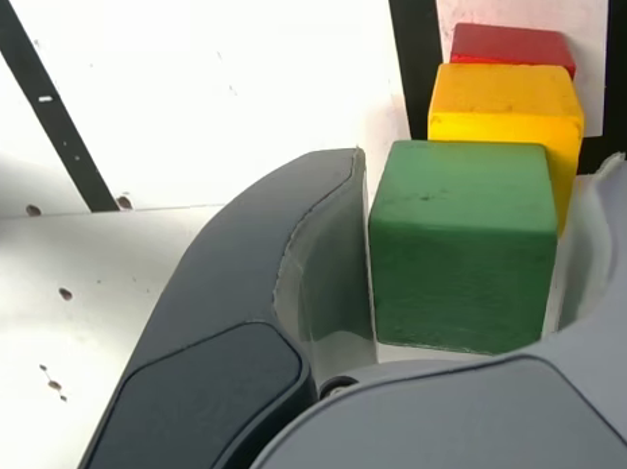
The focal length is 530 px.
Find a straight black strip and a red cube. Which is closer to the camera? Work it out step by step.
Straight black strip: pixel (26, 69), depth ~ 25.5 cm
Red cube: pixel (513, 43), depth ~ 18.5 cm
Compare the depths: 18.5 < 25.5
Closer: red cube
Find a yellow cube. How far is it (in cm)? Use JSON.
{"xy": [503, 108], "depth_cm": 13.9}
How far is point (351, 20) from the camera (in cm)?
21.2
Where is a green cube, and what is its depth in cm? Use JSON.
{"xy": [464, 244], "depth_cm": 11.3}
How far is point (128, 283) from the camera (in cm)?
32.8
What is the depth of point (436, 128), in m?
0.141
